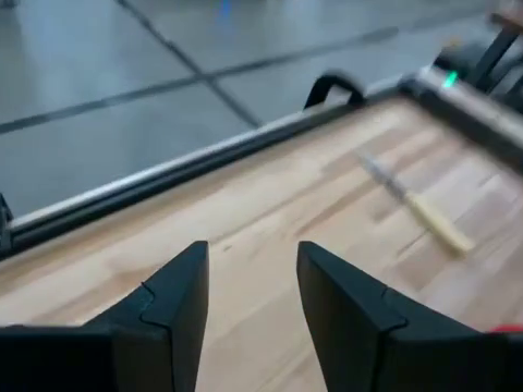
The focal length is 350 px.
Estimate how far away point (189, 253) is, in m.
0.096
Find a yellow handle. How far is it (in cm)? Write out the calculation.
Location: (427, 213)
Opposite edges: (406, 194), (467, 251)
Size in pixels = sqrt((467 - 406)^2 + (251 - 194)^2) = 83 px
Real size: about 10.8 cm
Distance from the camera = focal length * real size / size in pixels = 350 * 10.8 / 83 = 45.5 cm
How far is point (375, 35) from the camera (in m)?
3.281
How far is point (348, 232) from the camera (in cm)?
45.6
